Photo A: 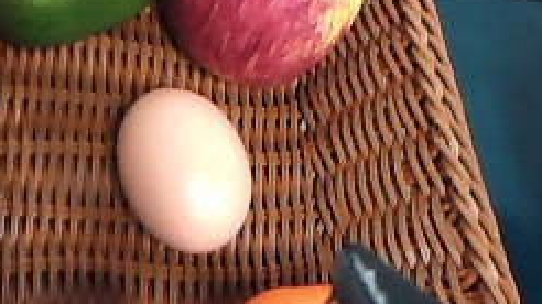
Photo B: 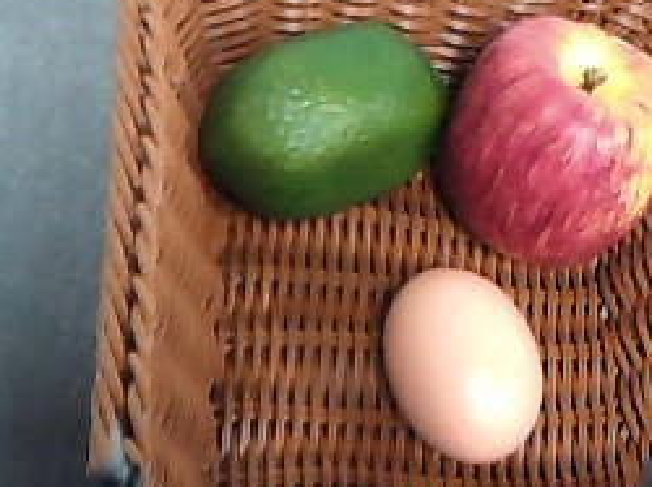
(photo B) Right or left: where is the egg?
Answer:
right
